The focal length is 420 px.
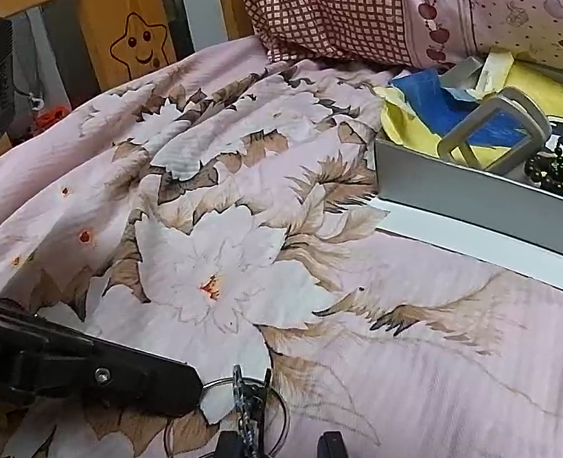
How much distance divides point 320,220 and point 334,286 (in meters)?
0.050

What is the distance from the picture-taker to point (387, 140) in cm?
21.9

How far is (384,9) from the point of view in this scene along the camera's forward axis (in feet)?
1.216

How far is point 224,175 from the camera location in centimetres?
26.0

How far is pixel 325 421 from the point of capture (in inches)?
4.79

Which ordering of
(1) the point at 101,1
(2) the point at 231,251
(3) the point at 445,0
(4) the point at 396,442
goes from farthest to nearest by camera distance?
1. (1) the point at 101,1
2. (3) the point at 445,0
3. (2) the point at 231,251
4. (4) the point at 396,442

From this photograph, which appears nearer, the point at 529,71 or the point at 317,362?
the point at 317,362

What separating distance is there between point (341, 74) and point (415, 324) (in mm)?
361

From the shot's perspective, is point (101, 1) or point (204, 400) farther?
point (101, 1)

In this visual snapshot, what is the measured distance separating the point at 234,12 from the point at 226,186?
489mm

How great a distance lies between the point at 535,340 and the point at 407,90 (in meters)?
0.177

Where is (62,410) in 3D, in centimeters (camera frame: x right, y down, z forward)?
(-8.6, 6.5, 13.6)

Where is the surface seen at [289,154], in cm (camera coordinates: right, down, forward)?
(0.5, -4.9, 27.3)

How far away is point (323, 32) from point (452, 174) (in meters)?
0.334

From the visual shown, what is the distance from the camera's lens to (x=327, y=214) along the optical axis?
0.719 feet

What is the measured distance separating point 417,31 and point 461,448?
1.224ft

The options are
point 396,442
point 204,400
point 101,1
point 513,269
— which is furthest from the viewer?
point 101,1

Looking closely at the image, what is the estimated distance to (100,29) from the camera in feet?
1.405

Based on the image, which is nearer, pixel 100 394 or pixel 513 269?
pixel 100 394

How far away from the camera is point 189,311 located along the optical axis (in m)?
0.176

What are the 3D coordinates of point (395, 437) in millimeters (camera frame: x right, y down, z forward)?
(35, 61, 112)

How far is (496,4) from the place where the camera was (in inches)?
11.50

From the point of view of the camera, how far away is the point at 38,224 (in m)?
0.260
